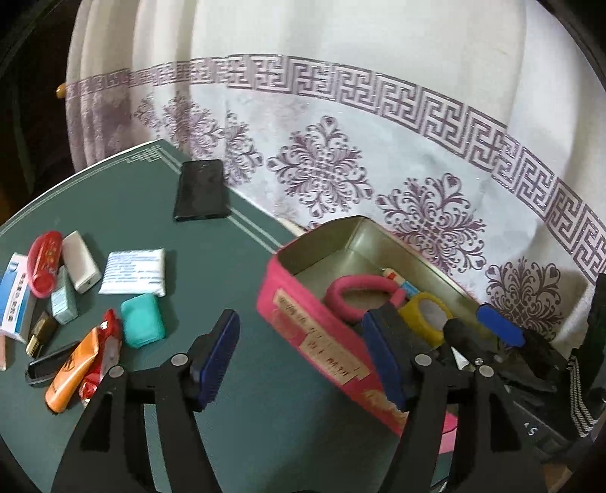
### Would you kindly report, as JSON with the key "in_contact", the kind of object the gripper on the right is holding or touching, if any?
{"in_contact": "box"}

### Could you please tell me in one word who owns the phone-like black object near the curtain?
Unknown

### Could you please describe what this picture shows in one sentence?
Two black grippers with blue tips are over a green table with various small items on it, including an open pink box, in front of a white curtain with a purple pattern.

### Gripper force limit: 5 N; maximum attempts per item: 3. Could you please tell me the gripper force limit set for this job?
The gripper force limit is 5 N.

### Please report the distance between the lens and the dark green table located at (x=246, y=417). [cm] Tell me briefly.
The dark green table located at (x=246, y=417) is at a depth of 14.8 cm.

